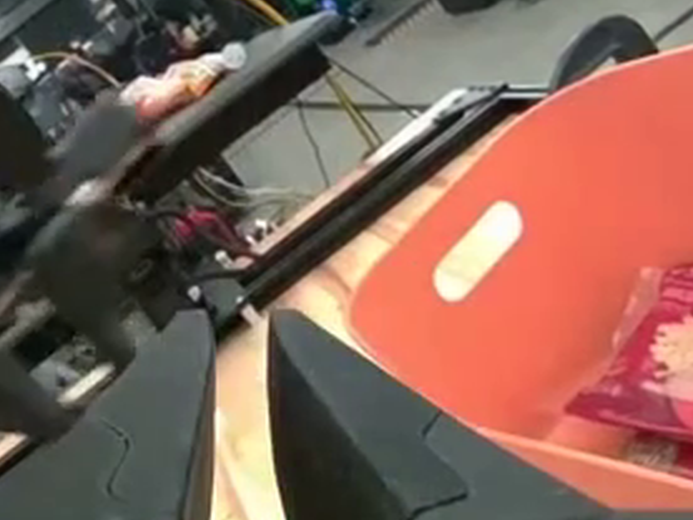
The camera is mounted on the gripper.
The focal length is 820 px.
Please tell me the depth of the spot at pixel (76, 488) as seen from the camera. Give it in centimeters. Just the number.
6.0
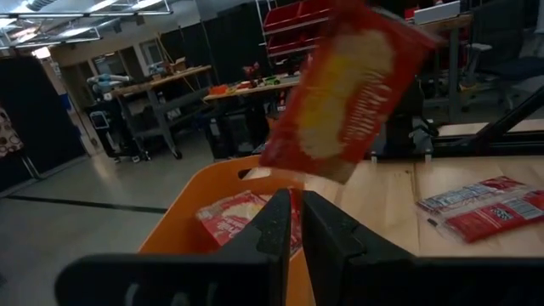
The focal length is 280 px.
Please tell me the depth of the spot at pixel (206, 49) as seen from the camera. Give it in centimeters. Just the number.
407.1
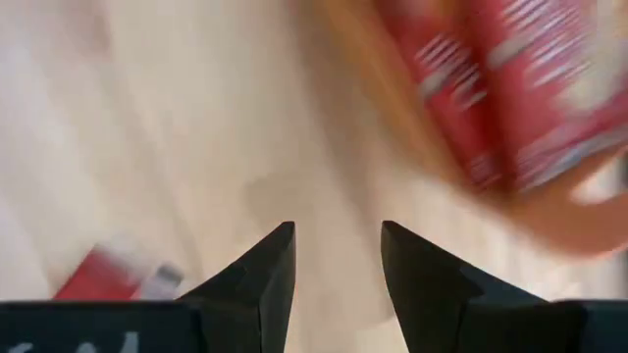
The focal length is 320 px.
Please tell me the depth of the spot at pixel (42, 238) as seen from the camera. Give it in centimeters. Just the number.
21.8
